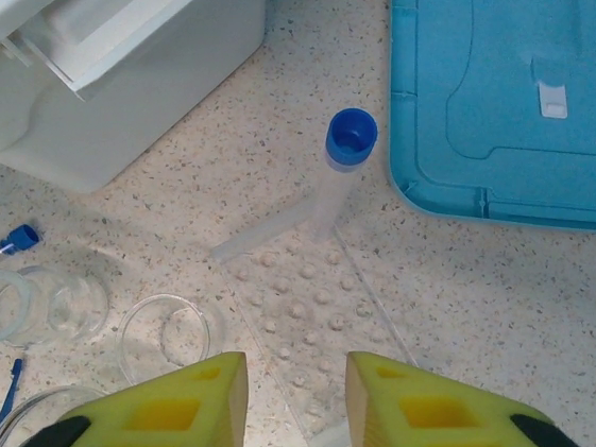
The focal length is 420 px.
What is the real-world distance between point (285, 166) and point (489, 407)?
0.801 feet

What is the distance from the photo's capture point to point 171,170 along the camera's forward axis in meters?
0.295

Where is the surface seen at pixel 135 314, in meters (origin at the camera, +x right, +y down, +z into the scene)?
(-0.107, 0.060, 0.272)

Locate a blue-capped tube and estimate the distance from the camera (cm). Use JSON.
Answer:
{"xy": [352, 140], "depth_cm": 12.8}

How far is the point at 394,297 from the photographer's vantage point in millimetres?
276

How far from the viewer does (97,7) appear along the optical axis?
0.153m

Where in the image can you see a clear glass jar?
(13, 305)

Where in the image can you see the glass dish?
(160, 337)

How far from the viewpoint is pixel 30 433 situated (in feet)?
0.833

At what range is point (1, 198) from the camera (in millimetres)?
289

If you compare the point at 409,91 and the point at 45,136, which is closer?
the point at 45,136

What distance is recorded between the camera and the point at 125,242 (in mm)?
282

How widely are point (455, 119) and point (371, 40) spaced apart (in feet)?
0.293

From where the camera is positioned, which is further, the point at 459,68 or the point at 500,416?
the point at 459,68

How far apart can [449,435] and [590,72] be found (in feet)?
1.152

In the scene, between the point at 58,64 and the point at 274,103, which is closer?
the point at 58,64

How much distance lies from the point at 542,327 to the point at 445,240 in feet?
0.271

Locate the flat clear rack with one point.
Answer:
[316,298]

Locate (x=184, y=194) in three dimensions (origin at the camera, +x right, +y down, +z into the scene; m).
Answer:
(-0.080, -0.020, 0.291)

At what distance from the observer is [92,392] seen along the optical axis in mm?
260

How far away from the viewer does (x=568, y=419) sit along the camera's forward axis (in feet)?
0.855
